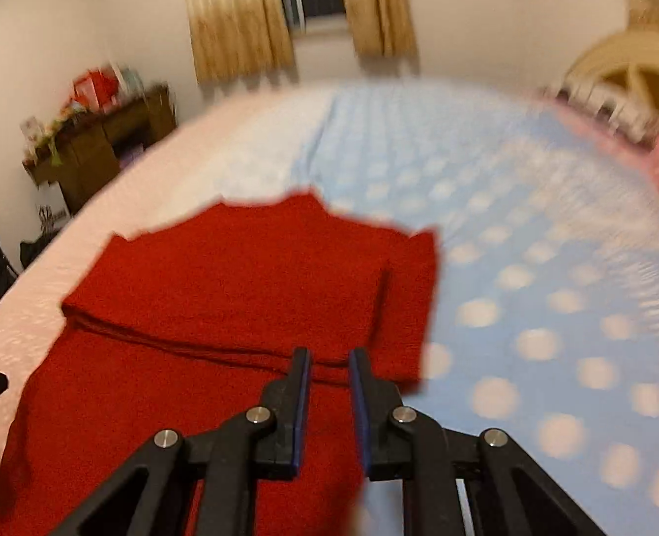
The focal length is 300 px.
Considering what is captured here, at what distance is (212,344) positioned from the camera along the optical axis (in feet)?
0.75

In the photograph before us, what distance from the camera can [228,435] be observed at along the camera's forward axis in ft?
0.21

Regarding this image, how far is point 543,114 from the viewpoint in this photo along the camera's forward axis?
70.2cm

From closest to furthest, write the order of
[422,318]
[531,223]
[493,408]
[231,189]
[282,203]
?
[493,408]
[422,318]
[531,223]
[282,203]
[231,189]

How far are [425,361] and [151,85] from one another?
9.097ft

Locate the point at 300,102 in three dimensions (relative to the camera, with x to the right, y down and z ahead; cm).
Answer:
(-9.3, -55.0, 89.7)

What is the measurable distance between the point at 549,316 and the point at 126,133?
2.35 metres

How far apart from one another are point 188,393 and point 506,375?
24.0 cm

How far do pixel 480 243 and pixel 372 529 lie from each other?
27.8cm

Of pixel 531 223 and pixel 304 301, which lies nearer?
pixel 304 301

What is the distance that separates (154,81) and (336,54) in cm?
155.4

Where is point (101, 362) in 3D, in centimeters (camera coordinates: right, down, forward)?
(-23.0, 9.2, 23.0)

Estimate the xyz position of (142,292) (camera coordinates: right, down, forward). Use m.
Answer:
(-0.207, 0.025, 0.290)

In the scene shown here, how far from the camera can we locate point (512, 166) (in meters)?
0.43

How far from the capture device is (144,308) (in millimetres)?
266

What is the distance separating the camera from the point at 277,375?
0.691 feet

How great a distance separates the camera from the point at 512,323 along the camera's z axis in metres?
0.21

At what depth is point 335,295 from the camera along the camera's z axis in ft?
0.83

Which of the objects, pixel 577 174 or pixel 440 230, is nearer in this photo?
pixel 440 230

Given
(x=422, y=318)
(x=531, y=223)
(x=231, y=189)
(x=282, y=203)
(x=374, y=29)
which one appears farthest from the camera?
(x=374, y=29)

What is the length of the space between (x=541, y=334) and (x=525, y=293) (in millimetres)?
47

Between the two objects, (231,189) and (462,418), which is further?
(231,189)

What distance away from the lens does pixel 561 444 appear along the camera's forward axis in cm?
12.8
